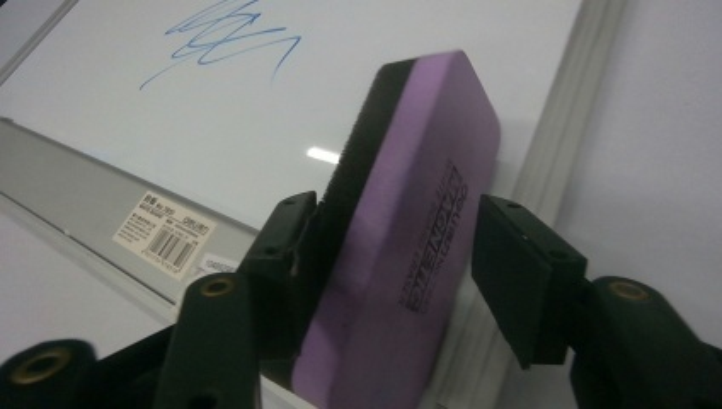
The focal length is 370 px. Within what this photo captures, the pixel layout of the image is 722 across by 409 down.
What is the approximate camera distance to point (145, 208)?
19.5 cm

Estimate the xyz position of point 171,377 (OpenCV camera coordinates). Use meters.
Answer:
(-0.024, 0.022, 0.048)

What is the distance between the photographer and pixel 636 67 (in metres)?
0.163

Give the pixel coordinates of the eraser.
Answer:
(426,171)

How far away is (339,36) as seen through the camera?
0.718ft

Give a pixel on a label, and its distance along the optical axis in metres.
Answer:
(166, 234), 0.183 metres

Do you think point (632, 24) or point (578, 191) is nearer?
point (578, 191)

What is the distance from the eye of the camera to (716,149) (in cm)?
14.0

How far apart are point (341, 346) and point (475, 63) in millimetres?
158

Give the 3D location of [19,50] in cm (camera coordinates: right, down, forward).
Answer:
(-30.8, -14.1, 33.4)

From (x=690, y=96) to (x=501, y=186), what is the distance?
85 mm

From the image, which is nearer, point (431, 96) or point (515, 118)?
point (431, 96)

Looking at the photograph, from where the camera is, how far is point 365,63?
205 mm

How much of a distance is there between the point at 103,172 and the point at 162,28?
130mm

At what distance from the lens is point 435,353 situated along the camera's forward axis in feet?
0.429

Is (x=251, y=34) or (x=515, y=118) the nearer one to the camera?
(x=515, y=118)

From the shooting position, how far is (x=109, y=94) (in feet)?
0.866

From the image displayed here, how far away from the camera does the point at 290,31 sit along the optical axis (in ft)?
0.767

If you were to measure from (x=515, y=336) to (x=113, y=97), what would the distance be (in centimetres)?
29.6
